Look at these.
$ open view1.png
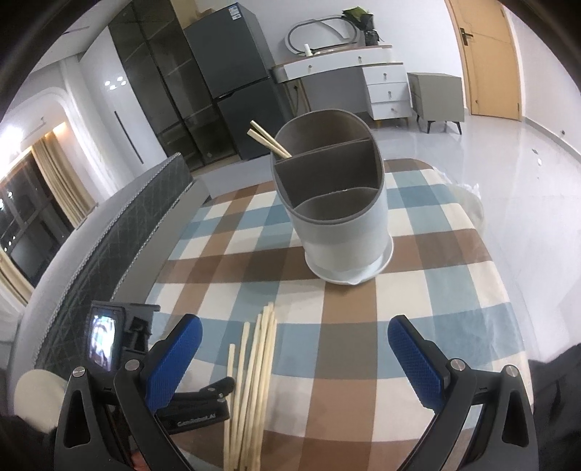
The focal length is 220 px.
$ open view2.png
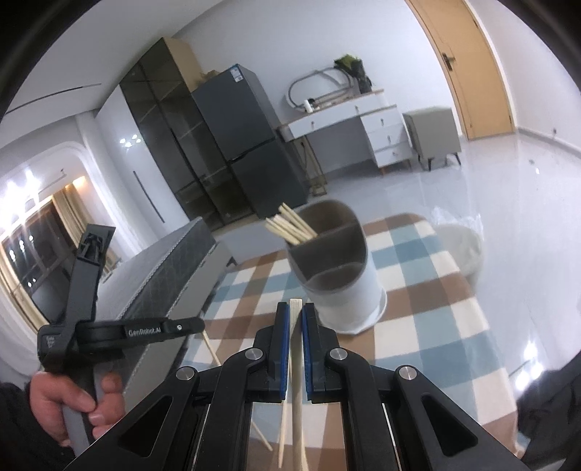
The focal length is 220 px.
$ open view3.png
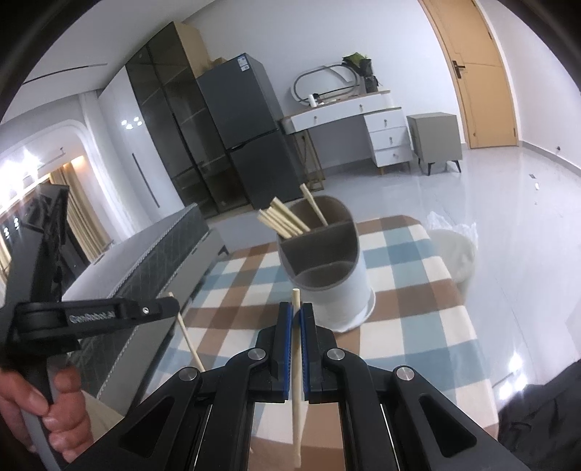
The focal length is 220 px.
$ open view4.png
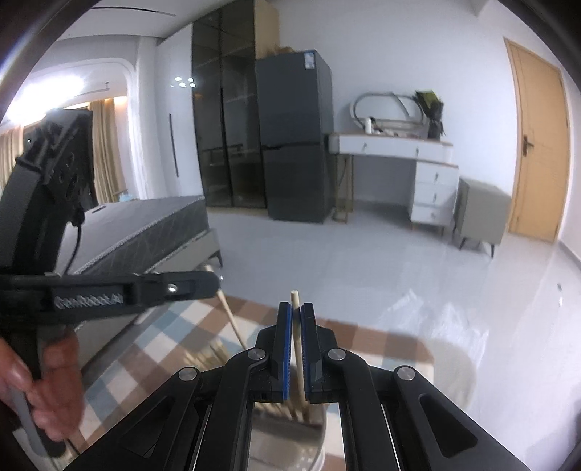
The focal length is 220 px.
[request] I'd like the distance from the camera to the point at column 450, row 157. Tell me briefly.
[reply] Estimated at 119.6cm.
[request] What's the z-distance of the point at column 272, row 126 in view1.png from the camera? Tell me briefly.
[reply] Roughly 156.8cm.
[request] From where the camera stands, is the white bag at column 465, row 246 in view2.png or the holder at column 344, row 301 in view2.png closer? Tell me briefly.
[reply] That's the holder.
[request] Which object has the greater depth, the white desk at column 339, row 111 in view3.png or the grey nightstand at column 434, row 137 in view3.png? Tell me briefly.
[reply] Looks like the white desk.
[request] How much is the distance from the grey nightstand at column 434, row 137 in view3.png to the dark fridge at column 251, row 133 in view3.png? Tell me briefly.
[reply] Roughly 143.0cm in a straight line.
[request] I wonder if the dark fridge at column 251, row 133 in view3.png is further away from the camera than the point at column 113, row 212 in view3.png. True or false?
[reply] False.
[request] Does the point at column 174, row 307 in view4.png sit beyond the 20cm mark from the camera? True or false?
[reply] True.
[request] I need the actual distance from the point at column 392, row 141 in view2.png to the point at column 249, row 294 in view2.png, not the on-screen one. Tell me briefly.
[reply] Estimated: 168.7cm.
